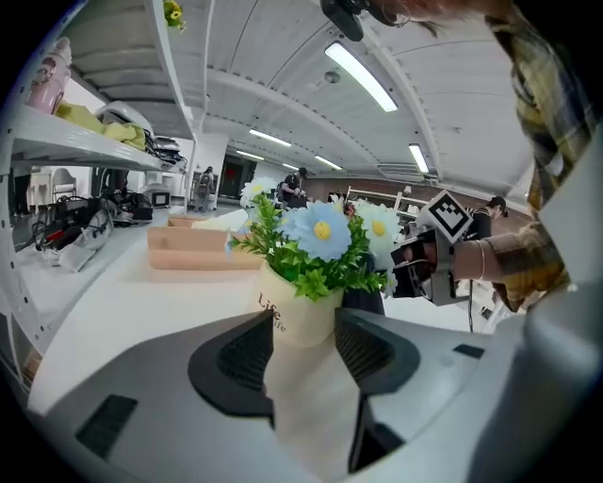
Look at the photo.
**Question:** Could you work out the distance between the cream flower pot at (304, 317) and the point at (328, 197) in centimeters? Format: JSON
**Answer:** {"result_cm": 571.4}

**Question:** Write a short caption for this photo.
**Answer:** Gripper reaching for potted artificial-looking daisies

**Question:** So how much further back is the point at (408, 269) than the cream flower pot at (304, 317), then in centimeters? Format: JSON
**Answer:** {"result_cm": 5.4}

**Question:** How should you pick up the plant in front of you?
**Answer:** Grip the pot gently by its sides and keep it upright, without squeezing the flowers or leaves.

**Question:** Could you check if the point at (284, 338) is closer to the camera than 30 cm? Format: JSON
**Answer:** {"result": true}

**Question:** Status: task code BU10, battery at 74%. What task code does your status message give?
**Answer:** The task code is BU10.

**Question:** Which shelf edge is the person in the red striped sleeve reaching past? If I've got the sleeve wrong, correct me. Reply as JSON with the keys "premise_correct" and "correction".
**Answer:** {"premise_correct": false, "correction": "The sleeve is plaid, in yellowish and dark tones, not red striped."}

